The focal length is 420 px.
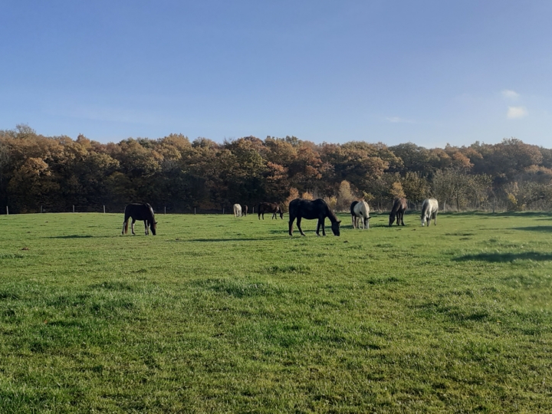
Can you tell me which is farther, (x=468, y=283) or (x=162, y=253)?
(x=162, y=253)

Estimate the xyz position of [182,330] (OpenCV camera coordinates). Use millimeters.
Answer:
(-1339, 1782, 6193)

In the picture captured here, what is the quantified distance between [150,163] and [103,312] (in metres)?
65.3

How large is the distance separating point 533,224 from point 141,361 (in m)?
27.4

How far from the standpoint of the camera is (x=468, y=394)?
13.0 feet

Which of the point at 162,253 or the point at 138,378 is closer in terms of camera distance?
the point at 138,378

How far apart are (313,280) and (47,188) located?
216 feet

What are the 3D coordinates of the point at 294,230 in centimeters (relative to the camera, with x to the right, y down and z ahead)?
(111, 140, 2518)

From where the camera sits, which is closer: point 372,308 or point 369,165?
point 372,308

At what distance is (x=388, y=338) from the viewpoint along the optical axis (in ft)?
18.4

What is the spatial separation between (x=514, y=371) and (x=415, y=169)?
245ft

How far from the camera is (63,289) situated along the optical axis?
8.73 meters

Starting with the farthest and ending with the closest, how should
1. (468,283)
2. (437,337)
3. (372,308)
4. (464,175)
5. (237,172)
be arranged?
1. (237,172)
2. (464,175)
3. (468,283)
4. (372,308)
5. (437,337)

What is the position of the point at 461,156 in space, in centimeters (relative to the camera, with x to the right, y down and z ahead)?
(3329, -898, 7365)

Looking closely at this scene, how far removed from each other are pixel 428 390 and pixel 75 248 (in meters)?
15.4

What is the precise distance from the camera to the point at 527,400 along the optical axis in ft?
12.4

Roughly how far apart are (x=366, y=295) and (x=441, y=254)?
5.96 m

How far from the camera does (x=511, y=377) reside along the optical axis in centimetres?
426

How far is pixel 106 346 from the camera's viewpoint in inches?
219

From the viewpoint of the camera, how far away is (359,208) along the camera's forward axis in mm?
25963

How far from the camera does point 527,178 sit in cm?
6814

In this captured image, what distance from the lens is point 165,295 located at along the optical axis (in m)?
8.13

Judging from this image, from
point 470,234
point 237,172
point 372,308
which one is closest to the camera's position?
point 372,308
